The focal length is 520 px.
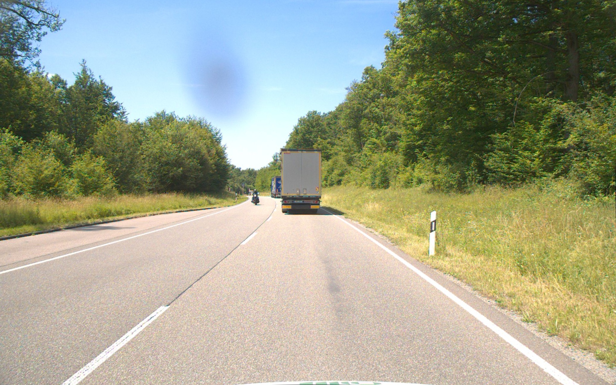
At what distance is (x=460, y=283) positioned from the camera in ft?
28.9

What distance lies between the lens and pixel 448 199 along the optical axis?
100 ft

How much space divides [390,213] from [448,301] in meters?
26.3

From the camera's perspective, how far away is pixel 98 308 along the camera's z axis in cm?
671

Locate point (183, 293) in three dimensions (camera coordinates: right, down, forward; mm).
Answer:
(-1895, 1455, 7572)

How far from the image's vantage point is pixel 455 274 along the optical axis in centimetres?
965

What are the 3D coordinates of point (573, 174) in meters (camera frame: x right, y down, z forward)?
(8.71, -0.48, 17.29)

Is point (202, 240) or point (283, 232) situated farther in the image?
point (283, 232)

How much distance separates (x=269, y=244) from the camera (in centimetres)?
1472

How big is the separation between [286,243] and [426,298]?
8.07 m

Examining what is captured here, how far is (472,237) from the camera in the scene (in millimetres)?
15034

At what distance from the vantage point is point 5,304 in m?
6.95

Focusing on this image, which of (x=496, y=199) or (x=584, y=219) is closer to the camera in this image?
(x=584, y=219)

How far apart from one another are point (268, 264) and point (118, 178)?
39366mm

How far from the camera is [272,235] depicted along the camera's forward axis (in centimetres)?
1755

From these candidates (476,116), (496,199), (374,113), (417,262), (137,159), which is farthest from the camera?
(374,113)

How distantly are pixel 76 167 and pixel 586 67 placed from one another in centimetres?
3526

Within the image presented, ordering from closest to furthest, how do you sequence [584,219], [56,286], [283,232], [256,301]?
[256,301], [56,286], [584,219], [283,232]

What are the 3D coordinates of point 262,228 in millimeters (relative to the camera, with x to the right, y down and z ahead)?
(-2042, 1499, 20842)

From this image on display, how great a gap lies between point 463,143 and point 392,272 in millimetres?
25137

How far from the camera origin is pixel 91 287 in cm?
818

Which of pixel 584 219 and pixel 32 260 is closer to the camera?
pixel 32 260

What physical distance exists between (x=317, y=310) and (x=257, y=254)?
586 centimetres
